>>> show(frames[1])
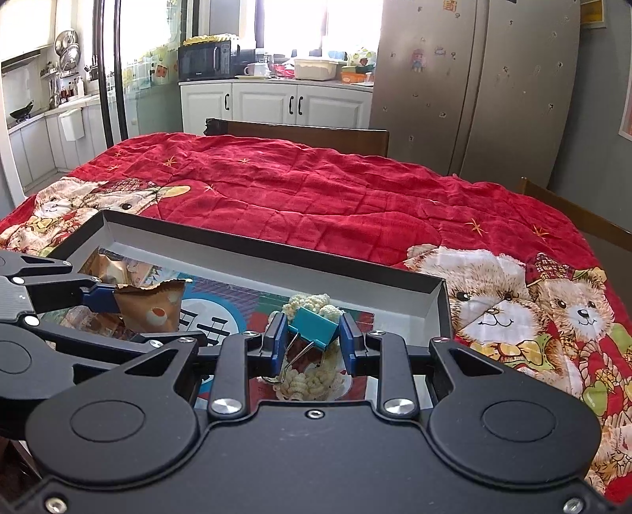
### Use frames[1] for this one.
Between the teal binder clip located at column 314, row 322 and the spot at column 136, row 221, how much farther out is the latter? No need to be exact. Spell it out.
nine centimetres

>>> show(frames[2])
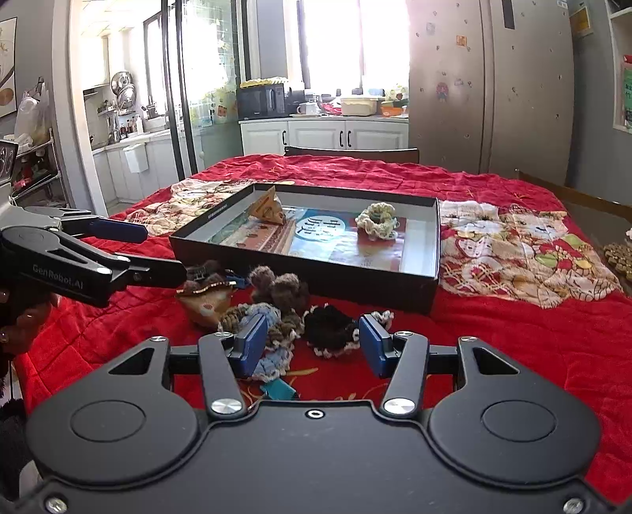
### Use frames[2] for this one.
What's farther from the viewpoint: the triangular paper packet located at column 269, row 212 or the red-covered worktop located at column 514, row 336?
the triangular paper packet

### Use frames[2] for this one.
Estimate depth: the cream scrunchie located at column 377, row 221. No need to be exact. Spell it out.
forty-one centimetres

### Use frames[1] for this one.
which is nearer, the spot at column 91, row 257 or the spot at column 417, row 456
the spot at column 417, row 456

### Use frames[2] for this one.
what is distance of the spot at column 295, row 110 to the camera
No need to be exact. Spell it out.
two hundred twelve centimetres

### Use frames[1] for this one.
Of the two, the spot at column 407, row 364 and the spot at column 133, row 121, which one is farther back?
the spot at column 133, row 121

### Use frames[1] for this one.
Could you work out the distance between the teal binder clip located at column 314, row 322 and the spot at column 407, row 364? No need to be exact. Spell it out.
eight centimetres

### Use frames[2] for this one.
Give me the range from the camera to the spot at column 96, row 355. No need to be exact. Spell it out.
twenty-two centimetres

